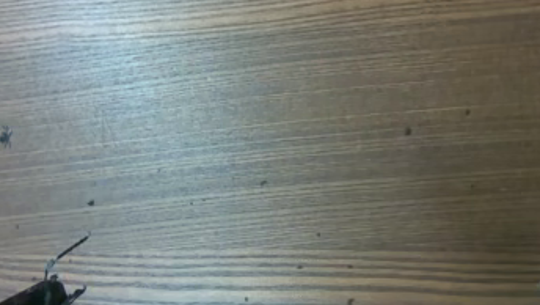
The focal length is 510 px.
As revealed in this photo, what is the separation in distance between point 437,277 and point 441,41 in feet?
0.410

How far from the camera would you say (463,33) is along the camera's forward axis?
9.91 inches

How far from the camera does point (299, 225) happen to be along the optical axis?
28.2 cm

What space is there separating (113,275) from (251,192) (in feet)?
0.322

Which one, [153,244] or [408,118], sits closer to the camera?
[408,118]

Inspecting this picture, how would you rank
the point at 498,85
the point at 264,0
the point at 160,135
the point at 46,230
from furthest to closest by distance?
the point at 46,230 → the point at 160,135 → the point at 264,0 → the point at 498,85

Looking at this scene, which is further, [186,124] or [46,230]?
[46,230]

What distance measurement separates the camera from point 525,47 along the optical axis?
245 mm

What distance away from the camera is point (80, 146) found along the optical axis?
1.006ft

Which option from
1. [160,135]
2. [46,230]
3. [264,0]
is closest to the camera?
[264,0]

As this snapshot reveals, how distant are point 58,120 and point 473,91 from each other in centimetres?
23.4

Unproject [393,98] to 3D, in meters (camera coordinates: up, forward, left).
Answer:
(0.029, 0.263, -0.065)

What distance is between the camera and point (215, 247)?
294 mm

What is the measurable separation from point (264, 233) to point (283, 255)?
1.6cm

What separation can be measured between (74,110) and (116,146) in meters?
0.033

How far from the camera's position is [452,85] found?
256 millimetres

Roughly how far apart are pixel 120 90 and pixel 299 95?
0.103 meters

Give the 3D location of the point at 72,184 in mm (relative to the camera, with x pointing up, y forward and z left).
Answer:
(-18, 310, 114)

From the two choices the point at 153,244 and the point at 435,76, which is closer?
the point at 435,76

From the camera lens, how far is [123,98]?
29.8 centimetres

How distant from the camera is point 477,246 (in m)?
0.261

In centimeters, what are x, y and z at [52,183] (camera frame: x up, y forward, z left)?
(-1.8, 31.3, 12.7)

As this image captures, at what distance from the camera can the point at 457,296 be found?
26.6 centimetres
